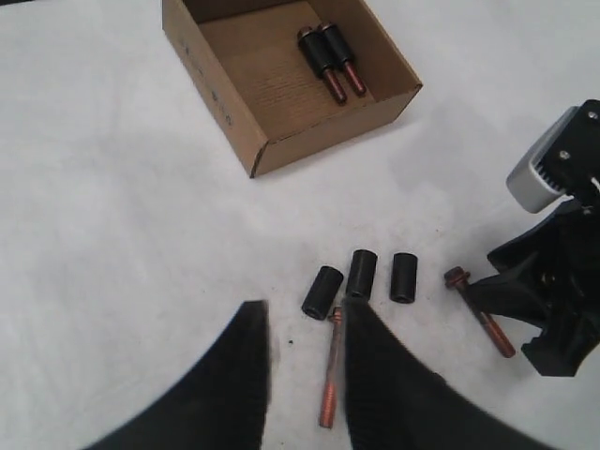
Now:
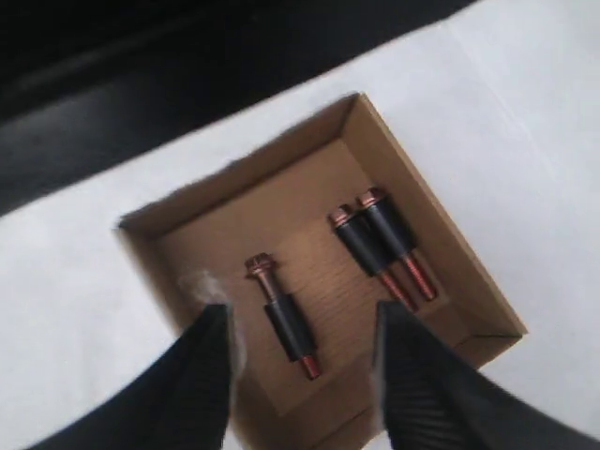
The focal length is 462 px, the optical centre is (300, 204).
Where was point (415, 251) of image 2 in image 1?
[353, 67]
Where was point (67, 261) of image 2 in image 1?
[93, 21]
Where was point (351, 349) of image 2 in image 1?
[306, 120]
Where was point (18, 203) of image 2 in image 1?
out of view
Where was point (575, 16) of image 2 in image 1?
out of view
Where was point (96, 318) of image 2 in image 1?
[113, 62]
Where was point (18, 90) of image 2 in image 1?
out of view
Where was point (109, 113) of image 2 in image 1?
out of view
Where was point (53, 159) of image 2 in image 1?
out of view
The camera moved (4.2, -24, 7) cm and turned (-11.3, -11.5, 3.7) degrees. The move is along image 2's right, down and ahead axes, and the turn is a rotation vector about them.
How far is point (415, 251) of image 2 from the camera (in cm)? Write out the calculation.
Same point in image 1: (353, 67)
Lens distortion: small
Without the rotation = (353, 67) rotated by (11.3, 11.5, -3.7) degrees = (446, -56)
Disparity in y = -56 - 251 = -307 px
Pixels from centre = -56 - 204 = -260 px
Depth = (focal length * move down - pixels from centre * move ahead) / disparity = (462 * (-24) - (-260) * 7) / (-307) = (-11088 - (-1820)) / (-307) = -9268 / (-307) = 30.2 cm
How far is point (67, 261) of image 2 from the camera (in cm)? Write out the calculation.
Same point in image 1: (93, 21)
Lens distortion: small
Without the rotation = (93, 21) rotated by (11.3, 11.5, -3.7) degrees = (168, -65)
Disparity in y = -65 - 261 = -326 px
Pixels from centre = -65 - 204 = -269 px
Depth = (focal length * move down - pixels from centre * move ahead) / disparity = (462 * (-24) - (-269) * 7) / (-326) = (-11088 - (-1883)) / (-326) = -9205 / (-326) = 28.2 cm
